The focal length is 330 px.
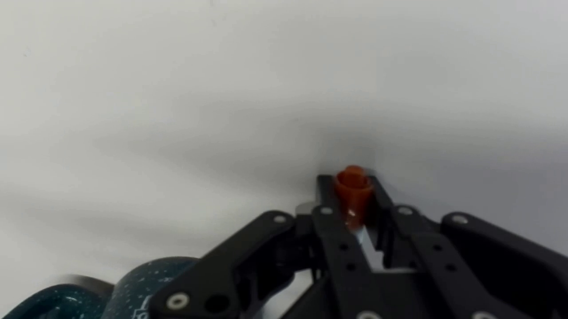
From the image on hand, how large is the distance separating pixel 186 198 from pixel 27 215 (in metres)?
0.089

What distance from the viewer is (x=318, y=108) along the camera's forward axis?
156 mm

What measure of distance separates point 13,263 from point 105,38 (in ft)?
0.480

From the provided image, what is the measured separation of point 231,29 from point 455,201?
14.3 cm

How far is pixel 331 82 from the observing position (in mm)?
151

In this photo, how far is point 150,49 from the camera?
147 millimetres

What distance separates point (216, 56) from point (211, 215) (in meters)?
0.084

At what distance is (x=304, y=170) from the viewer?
0.551 feet

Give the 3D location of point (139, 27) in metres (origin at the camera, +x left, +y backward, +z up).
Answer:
(0.064, -0.143, 0.059)

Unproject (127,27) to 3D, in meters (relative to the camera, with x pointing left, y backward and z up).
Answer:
(0.069, -0.143, 0.059)

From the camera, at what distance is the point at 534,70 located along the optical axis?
149mm

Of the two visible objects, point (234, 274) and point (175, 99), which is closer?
point (234, 274)

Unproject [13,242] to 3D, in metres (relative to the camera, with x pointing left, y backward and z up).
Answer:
(0.154, -0.185, -0.046)

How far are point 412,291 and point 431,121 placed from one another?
9.6cm

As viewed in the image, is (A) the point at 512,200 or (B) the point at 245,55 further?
(A) the point at 512,200

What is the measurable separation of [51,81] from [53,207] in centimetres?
6.9

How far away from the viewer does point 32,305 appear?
16.5 cm

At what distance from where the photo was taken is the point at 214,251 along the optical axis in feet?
0.336

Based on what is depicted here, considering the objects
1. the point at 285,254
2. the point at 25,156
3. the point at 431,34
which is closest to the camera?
the point at 285,254

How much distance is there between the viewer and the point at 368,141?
16.2 centimetres

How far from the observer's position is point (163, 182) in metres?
0.171

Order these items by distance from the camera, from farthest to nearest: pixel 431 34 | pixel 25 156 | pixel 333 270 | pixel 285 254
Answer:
pixel 25 156 → pixel 431 34 → pixel 285 254 → pixel 333 270

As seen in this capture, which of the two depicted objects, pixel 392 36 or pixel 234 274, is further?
pixel 392 36
